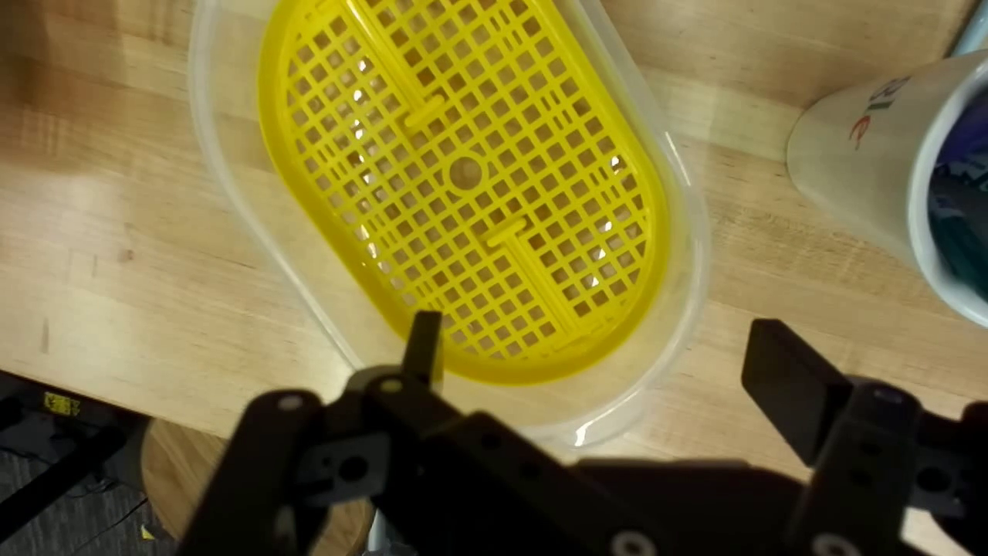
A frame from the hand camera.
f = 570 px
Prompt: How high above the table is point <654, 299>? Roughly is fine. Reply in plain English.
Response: Measured up from the table, point <654, 299> is at 1 in.

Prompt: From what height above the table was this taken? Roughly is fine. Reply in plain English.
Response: The lens's height over the table is 12 in.

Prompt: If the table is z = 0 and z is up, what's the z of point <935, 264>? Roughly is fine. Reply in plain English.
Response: Measured up from the table, point <935, 264> is at 5 in.

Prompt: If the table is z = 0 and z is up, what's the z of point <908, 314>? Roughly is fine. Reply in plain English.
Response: Relative to the table, the height of point <908, 314> is 0 in.

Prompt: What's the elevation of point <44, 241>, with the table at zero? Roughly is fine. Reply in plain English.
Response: Point <44, 241> is 0 in above the table.

